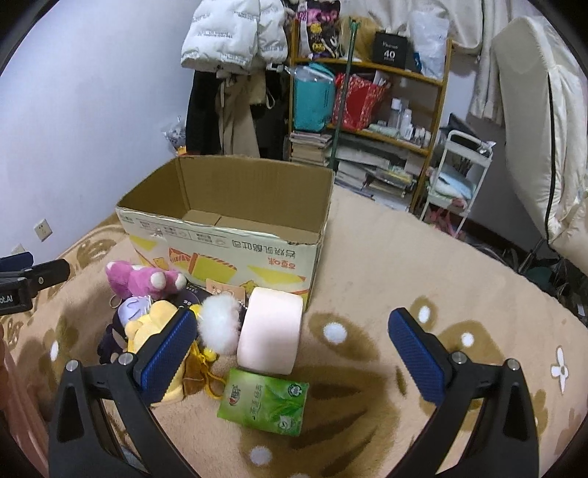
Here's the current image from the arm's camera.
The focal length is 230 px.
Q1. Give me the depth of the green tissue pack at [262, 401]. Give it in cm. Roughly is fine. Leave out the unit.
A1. 16

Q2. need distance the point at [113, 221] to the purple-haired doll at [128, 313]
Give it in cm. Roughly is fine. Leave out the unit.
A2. 33

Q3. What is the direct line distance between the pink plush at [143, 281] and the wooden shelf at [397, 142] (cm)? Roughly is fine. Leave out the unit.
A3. 100

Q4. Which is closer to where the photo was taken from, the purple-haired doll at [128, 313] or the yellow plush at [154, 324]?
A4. yellow plush

